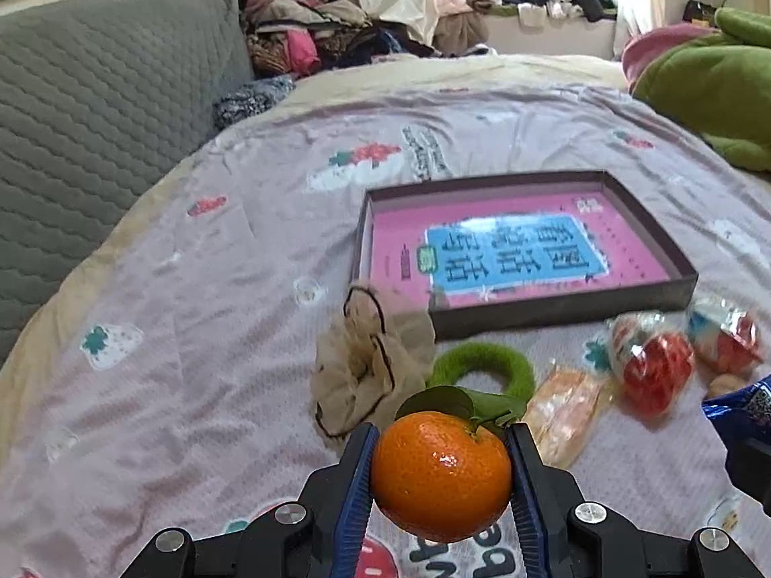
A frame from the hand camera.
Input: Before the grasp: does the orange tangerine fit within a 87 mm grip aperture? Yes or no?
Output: Yes.
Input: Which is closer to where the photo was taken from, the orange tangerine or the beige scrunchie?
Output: The orange tangerine.
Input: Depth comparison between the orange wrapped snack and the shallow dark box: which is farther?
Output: The shallow dark box.
